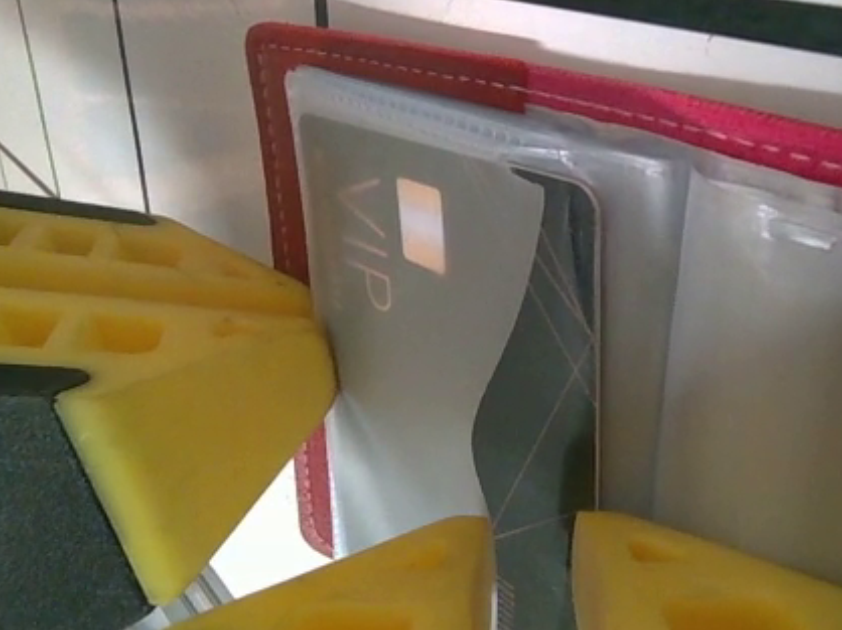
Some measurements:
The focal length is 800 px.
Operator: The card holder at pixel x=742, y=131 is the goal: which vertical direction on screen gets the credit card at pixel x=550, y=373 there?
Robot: Up.
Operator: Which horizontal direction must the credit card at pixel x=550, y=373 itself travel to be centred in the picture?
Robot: Left.
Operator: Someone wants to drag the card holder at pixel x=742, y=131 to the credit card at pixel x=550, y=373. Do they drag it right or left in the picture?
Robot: Left.
